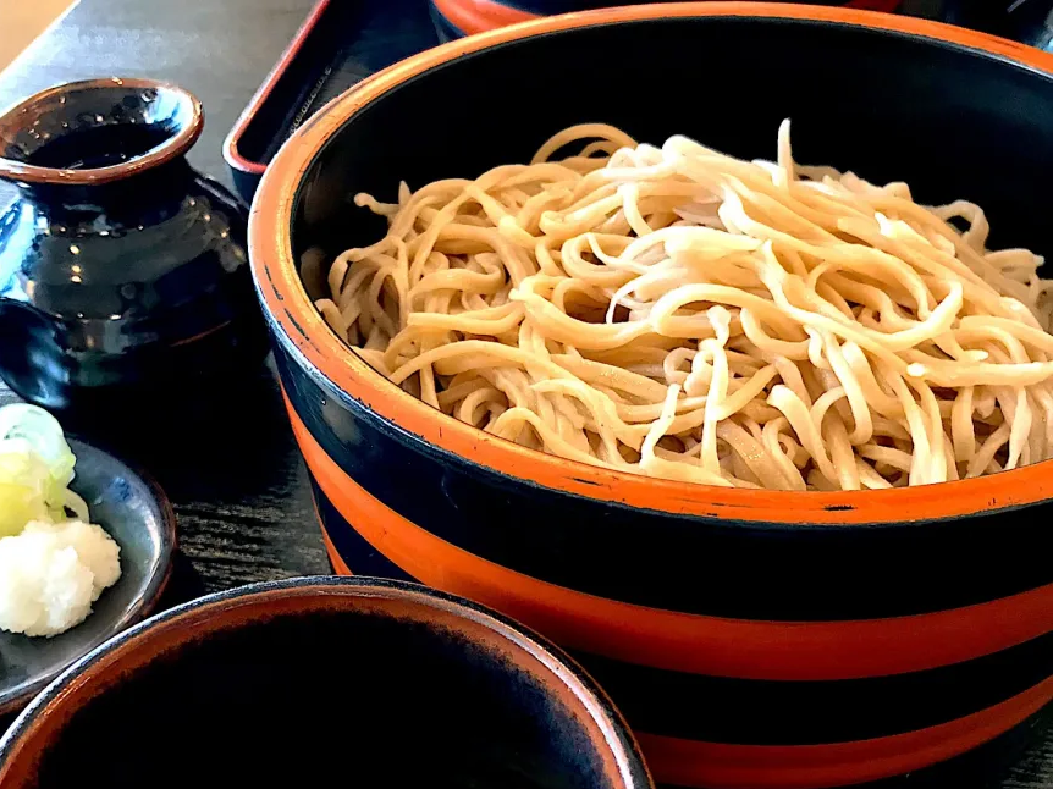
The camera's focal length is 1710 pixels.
Along the camera's viewing axis, the dark ceramic pitcher @ (114, 254) is 47.3 cm out.
